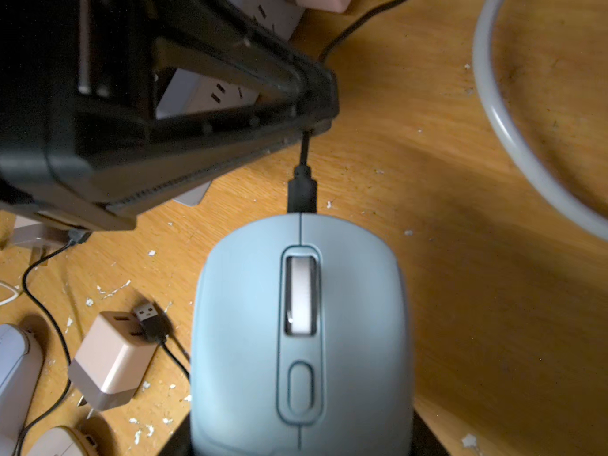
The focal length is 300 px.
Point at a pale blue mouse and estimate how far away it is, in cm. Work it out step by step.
Pixel: (299, 351)
Edge pixels: (190, 363), (411, 363)
Apparent size = 411 - 190 = 221 px
Real size: about 5.4 cm
Distance = focal length * real size / apparent size = 300 * 5.4 / 221 = 7.3 cm
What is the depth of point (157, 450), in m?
0.188
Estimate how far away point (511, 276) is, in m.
0.134
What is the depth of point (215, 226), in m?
0.202
